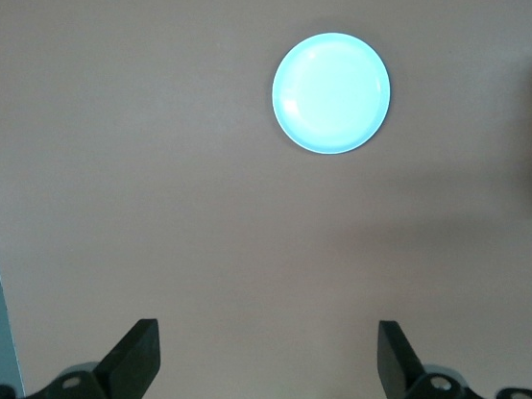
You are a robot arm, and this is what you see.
[request] Would a ruler show the blue plate at (330,87) as wider than 90 mm?
[reply] yes
